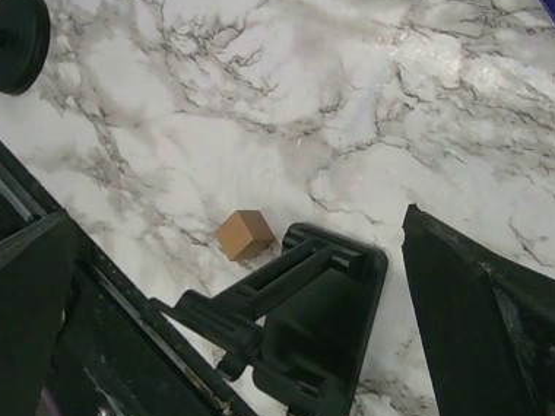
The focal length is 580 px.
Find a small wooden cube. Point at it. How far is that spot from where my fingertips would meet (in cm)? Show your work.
Where the fingertips would meet: pixel (237, 223), depth ≈ 14.9 cm
Small wooden cube: pixel (246, 235), depth ≈ 37.4 cm
Forward = object depth − fingertip depth = 37.4 − 14.9 = 22.5 cm
Right of the fingertips ≈ -0.4 cm
Down from the fingertips ≈ 3.8 cm
Total distance = √(forward² + right² + down²) = √(22.5² + (-0.4)² + 3.8²) = 22.8 cm
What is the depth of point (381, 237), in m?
0.34
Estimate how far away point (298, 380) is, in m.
0.32
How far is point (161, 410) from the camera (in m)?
0.44
